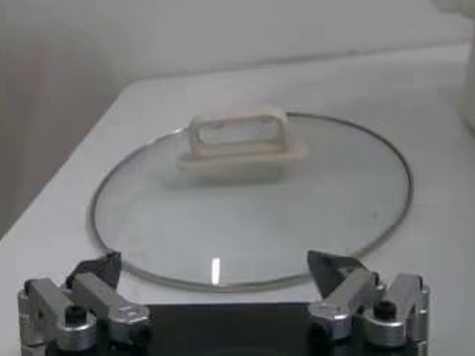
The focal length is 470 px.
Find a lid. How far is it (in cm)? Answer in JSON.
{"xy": [254, 189], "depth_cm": 41.2}
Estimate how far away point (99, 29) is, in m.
0.754
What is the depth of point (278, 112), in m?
0.398
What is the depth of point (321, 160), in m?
0.436
